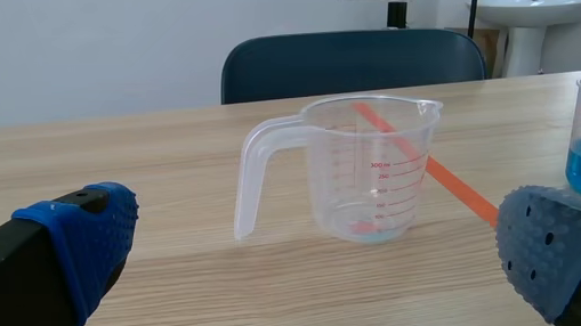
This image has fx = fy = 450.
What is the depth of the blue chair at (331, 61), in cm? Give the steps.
Actual size ≈ 42.9 cm
Opposite edges: (221, 72), (478, 48)
Apparent size = √((478 − 221)² + (72 − 48)²) = 258 px
Distance = focal length × actual size / apparent size = 450 × 42.9 / 258 = 74.8 cm
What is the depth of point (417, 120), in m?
0.323
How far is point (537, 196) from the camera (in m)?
0.093
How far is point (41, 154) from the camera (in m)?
0.528
